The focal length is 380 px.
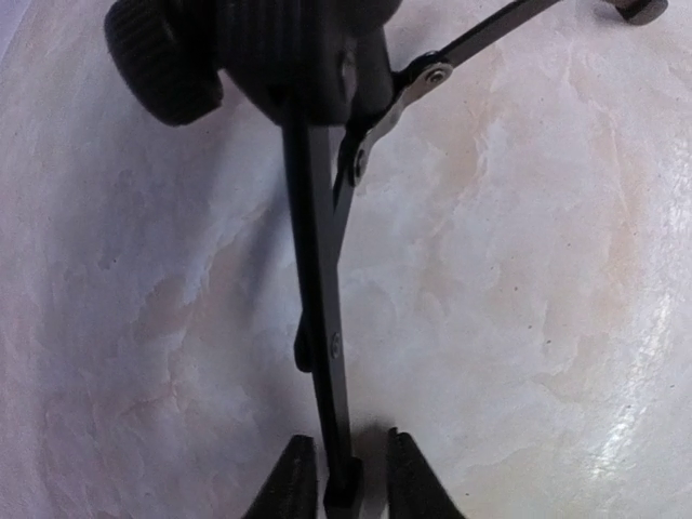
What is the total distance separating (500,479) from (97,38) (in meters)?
0.228

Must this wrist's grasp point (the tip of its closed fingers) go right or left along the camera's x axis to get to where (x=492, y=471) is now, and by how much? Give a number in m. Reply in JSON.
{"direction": "right", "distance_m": 0.039}

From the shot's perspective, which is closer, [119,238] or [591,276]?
[591,276]

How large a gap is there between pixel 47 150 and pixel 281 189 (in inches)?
4.76

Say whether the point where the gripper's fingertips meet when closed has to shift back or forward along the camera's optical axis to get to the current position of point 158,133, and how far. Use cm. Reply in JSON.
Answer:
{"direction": "forward", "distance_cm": 2.1}

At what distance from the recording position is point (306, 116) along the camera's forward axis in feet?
0.148

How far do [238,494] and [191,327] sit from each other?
57mm

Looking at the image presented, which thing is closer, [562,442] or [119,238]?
[562,442]

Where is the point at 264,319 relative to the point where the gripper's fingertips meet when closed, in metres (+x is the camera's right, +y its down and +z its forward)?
(-0.024, -0.034, 0.010)

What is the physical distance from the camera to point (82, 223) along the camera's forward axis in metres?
0.120

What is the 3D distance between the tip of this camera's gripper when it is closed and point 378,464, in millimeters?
10

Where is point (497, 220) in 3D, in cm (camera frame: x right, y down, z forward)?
(3.9, -1.0, 9.4)

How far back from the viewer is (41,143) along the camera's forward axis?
0.425ft

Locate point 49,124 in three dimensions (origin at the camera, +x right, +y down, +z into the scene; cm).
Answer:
(-13.6, -6.2, 12.9)

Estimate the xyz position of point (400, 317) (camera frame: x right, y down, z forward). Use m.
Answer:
(0.014, 0.015, 0.098)

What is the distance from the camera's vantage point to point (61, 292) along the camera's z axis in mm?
122

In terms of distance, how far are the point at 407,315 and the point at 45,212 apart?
150 mm

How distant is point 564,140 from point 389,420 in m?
0.091

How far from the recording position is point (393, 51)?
3.97 inches

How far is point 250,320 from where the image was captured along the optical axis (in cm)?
10.5

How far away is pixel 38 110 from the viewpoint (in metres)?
0.132

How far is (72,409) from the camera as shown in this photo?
120mm

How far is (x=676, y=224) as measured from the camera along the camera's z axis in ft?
0.271

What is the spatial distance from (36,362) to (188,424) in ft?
0.288

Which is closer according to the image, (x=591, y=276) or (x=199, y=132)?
(x=591, y=276)
